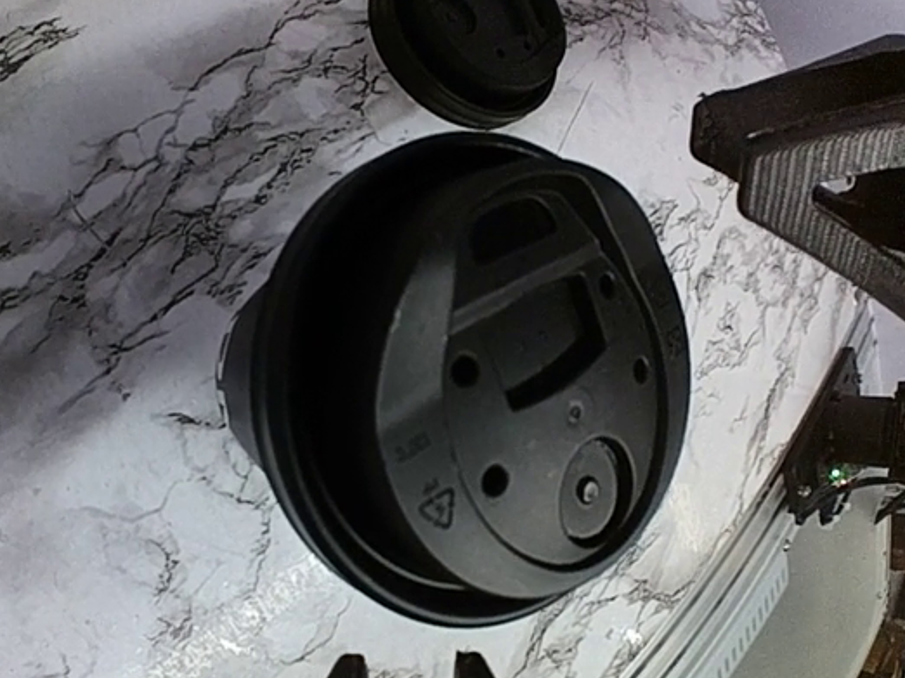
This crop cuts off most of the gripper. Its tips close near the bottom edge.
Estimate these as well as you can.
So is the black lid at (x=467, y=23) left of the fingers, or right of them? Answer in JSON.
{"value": "right"}

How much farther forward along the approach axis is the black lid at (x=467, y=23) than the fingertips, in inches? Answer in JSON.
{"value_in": 7.1}

